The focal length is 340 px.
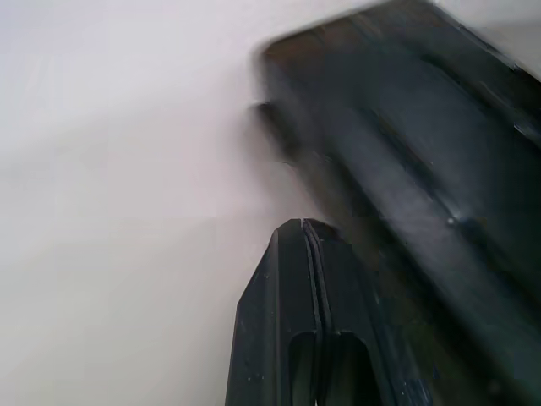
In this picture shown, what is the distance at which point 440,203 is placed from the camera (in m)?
0.082

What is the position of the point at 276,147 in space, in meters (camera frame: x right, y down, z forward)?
(0.002, -0.021, 0.124)

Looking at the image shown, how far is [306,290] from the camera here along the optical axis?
0.204ft

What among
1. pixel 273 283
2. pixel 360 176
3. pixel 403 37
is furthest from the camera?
pixel 403 37

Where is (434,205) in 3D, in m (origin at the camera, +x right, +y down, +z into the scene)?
(0.040, 0.000, 0.082)

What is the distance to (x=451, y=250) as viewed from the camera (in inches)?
3.00

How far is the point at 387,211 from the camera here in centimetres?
8.2

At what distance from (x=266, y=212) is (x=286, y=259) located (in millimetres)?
45

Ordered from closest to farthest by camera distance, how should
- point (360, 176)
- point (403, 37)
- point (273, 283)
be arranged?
1. point (273, 283)
2. point (360, 176)
3. point (403, 37)

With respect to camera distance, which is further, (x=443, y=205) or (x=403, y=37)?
(x=403, y=37)

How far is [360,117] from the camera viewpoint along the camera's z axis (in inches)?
3.75

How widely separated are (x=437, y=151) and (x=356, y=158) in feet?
0.071

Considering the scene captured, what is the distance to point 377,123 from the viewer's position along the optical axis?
0.307 feet

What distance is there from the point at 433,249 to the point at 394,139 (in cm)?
3.2

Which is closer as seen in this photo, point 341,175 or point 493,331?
point 493,331

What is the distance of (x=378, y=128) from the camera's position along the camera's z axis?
9.3 centimetres

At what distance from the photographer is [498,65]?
10.3cm

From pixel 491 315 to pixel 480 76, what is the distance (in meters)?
0.073

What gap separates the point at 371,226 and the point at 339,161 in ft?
0.066

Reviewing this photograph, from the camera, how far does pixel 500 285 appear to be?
0.073m

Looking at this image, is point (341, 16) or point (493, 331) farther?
point (341, 16)

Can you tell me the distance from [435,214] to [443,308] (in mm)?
22

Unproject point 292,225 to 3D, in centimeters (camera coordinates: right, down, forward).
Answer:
(0.5, 0.5, 8.1)
